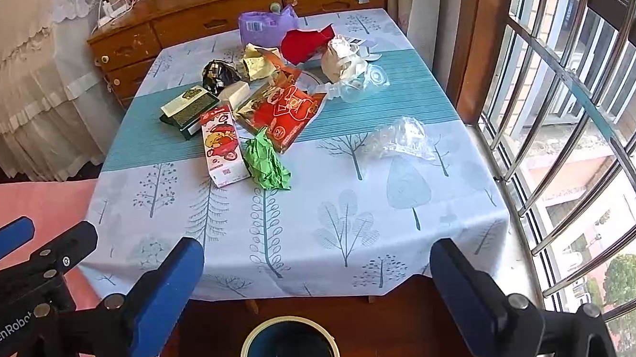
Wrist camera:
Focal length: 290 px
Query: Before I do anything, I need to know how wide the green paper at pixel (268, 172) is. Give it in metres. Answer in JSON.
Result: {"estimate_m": 0.046}
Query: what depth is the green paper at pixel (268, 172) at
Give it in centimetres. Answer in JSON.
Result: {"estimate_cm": 40.3}
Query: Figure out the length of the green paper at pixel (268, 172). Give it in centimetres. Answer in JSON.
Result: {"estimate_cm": 8.2}
